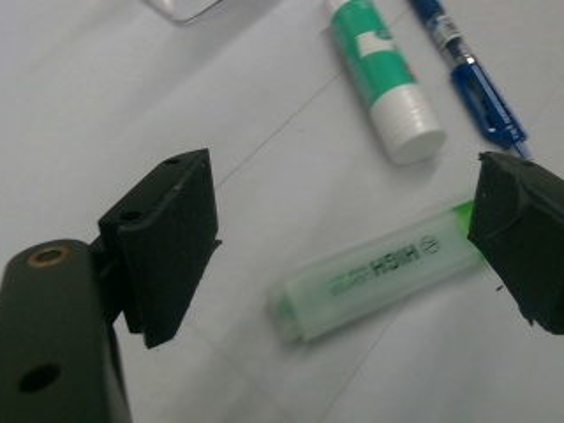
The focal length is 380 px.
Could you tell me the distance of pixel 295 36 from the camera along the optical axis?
20.7cm

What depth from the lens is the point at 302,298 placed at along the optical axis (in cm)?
13.6

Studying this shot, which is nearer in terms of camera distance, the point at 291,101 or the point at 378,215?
the point at 378,215

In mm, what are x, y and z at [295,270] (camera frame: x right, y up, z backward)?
(6, -24, -156)

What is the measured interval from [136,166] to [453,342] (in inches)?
6.04

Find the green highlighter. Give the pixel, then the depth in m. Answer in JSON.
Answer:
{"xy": [381, 272], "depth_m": 0.139}

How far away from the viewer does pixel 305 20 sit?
0.21 m

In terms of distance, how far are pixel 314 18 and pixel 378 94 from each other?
3.02 inches

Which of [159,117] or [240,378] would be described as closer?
[240,378]

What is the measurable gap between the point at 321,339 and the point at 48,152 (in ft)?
0.49

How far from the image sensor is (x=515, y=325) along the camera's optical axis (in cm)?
14.1

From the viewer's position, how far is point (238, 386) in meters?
0.14

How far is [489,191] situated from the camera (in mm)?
97

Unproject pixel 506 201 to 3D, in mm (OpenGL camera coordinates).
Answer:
(55, 2, -89)

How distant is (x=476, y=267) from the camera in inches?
5.93

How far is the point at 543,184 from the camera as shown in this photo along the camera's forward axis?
0.265 ft

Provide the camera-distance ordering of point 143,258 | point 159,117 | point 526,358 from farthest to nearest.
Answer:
point 159,117, point 526,358, point 143,258

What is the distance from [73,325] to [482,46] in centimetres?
22.4
